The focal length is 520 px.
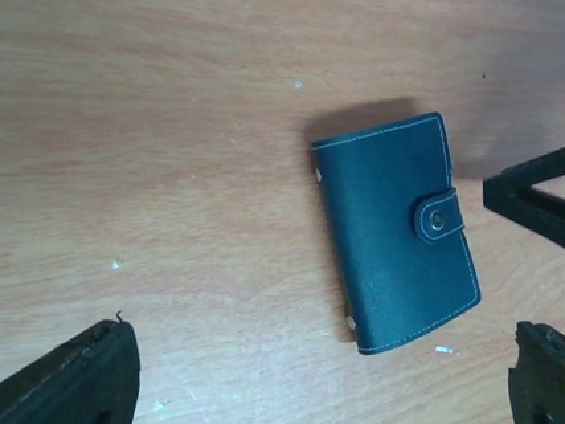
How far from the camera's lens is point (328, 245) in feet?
0.833

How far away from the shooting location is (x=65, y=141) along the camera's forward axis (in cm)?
20.3

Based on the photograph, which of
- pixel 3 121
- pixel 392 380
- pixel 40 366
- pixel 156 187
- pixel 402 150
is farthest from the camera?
pixel 392 380

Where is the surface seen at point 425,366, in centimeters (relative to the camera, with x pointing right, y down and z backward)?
(7.7, 8.3, -28.1)

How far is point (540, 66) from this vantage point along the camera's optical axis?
0.320m

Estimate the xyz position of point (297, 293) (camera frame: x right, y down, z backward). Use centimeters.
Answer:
(0.7, 3.8, -24.7)

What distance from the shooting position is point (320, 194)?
251 millimetres

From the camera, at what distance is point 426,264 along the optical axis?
253 mm

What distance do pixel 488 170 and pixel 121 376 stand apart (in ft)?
0.843

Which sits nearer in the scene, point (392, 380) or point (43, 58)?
point (43, 58)

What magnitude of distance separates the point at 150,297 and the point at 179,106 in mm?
80

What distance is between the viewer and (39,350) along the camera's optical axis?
20.1 cm

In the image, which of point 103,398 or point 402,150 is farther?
point 402,150

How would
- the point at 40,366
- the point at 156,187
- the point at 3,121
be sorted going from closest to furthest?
the point at 40,366 → the point at 3,121 → the point at 156,187

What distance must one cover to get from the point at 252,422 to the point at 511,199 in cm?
15.9

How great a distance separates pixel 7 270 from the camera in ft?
0.644

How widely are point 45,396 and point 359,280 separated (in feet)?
0.585

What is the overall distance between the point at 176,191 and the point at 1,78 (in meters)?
0.077

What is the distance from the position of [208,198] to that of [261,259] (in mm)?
37

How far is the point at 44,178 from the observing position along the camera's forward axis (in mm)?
200

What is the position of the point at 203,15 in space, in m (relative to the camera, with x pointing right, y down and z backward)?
(-0.035, -0.087, -0.225)

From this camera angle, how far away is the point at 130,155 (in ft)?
0.700

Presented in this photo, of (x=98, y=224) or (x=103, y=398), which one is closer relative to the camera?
(x=103, y=398)
